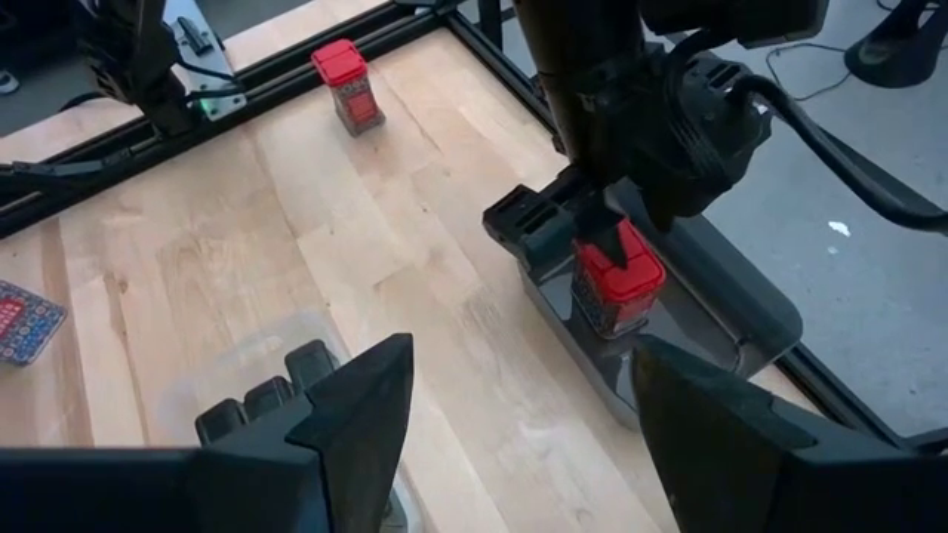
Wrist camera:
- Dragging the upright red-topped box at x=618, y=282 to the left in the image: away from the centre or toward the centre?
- Toward the centre
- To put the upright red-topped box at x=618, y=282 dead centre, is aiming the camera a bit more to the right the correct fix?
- Yes
